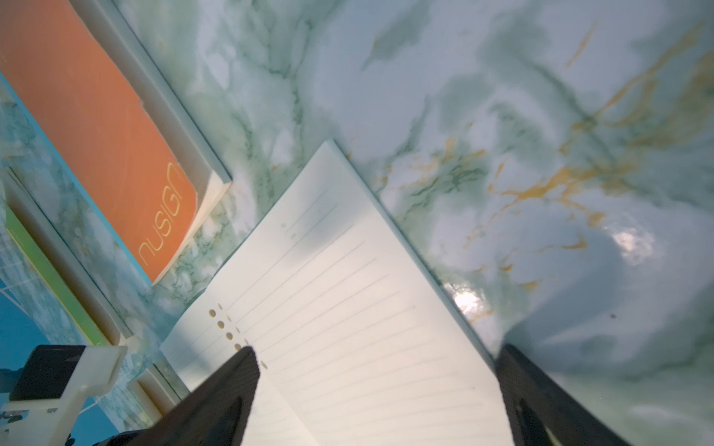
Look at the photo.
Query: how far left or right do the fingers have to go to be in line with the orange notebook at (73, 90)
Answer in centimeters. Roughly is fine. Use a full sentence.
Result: The lateral offset of the orange notebook at (73, 90) from the gripper fingertips is 18 centimeters to the left.
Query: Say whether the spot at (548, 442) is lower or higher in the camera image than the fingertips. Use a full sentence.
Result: The spot at (548, 442) is lower in the camera image.
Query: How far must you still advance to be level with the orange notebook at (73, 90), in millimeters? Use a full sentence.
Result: Along where the gripper points, the separation between its tips and the orange notebook at (73, 90) is 101 millimeters.
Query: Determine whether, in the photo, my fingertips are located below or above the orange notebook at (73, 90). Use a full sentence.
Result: In the photo, the fingertips are below the orange notebook at (73, 90).
